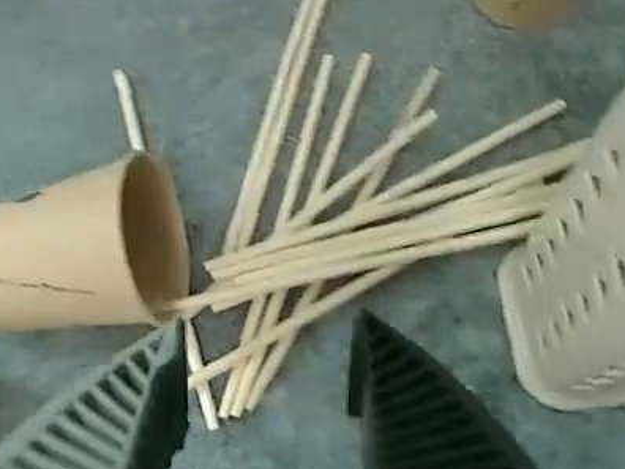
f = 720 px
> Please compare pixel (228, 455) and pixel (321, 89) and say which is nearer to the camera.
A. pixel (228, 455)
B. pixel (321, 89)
A
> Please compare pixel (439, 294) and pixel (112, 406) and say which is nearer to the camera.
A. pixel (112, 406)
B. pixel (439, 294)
A
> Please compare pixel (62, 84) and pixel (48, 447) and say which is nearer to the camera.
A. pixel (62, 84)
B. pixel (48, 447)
B
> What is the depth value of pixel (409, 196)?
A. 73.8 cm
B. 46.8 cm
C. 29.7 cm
C
